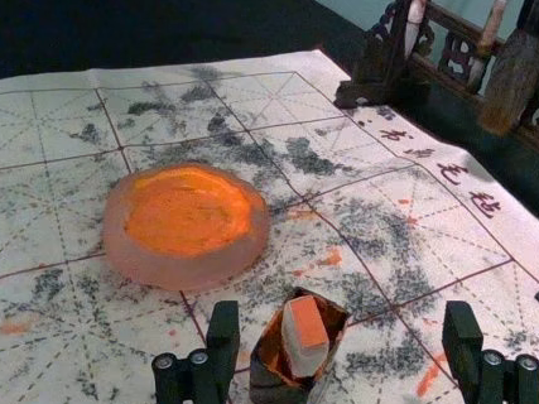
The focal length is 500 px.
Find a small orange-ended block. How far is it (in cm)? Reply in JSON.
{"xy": [306, 342], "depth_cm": 15.9}
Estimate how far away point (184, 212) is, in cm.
29.1
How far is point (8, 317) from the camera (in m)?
0.229
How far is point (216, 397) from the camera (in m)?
0.128
